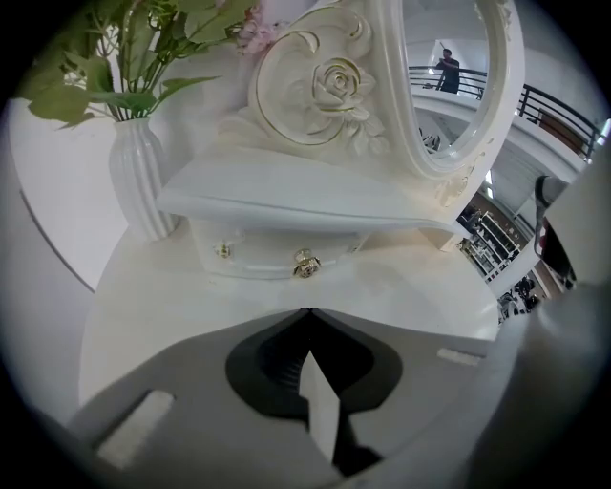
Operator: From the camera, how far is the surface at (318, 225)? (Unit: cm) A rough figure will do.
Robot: Around 8 cm.
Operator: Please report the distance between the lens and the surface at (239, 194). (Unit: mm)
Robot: Roughly 70 mm from the viewpoint.
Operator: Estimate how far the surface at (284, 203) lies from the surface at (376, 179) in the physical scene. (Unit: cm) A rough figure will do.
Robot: approx 23 cm
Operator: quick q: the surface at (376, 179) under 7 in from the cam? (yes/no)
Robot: No
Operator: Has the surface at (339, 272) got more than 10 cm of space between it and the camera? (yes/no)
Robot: Yes
